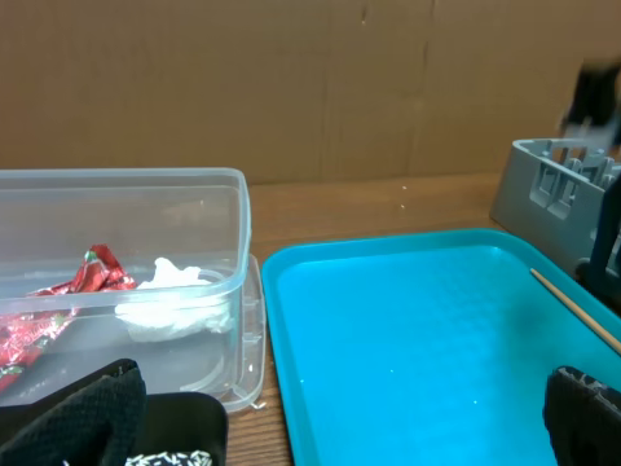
Query: Which is more close to camera, point (333,40) or point (108,417)?
Options: point (108,417) | point (333,40)
Result: point (108,417)
Query: Estimate the distance from the camera to point (30,426).
Options: 0.125 m | 0.067 m
Result: 0.067 m
Query: Please report how much more distance separates the camera from point (362,183) than from point (76,233).
Options: 0.527 m | 0.246 m
Result: 0.246 m
